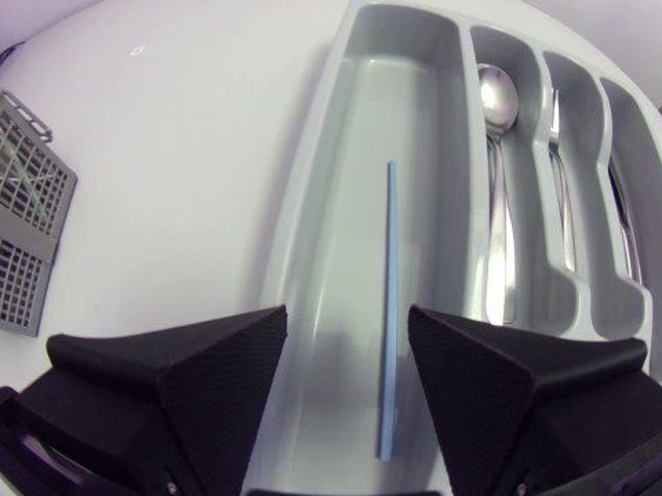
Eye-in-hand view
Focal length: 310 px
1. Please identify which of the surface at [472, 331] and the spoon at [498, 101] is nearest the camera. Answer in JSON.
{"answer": "surface at [472, 331]"}
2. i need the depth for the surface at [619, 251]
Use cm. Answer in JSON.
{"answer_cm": 14.8}
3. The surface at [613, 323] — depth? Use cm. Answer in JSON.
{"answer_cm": 13.4}
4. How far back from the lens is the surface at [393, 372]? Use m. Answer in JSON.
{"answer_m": 0.152}
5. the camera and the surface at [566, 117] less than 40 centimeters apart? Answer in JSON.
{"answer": true}
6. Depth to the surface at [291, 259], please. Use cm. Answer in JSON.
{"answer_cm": 12.9}
